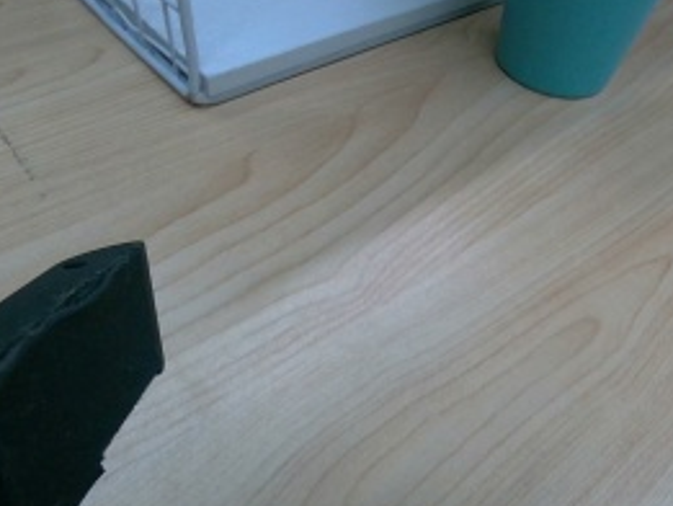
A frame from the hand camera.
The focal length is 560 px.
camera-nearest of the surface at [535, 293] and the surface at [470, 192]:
The surface at [535, 293]
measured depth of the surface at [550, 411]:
6.3 inches
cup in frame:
YES
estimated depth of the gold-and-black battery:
Not in view
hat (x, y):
Not in this picture
